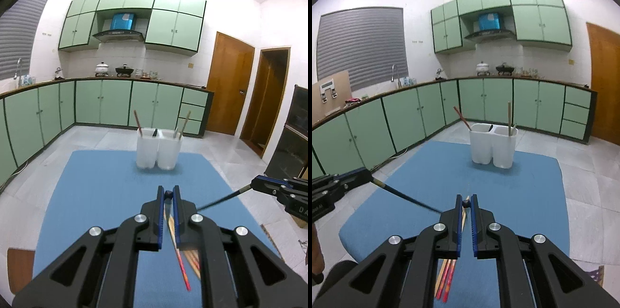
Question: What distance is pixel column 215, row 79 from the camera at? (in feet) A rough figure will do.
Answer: Looks like 7 feet.

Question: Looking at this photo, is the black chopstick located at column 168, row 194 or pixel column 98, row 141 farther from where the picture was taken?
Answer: Pixel column 98, row 141 is the farther one.

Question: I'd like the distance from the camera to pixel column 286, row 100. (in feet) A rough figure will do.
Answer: That's 4 feet.

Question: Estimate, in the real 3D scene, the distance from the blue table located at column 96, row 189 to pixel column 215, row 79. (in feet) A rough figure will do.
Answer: That's roughly 9 feet.

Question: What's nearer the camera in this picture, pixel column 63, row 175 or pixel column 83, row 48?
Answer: Looks like pixel column 63, row 175.

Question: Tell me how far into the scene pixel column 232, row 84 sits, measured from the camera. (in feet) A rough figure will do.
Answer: Roughly 7 feet.

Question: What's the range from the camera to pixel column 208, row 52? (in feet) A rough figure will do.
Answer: It's roughly 7 feet from the lens.

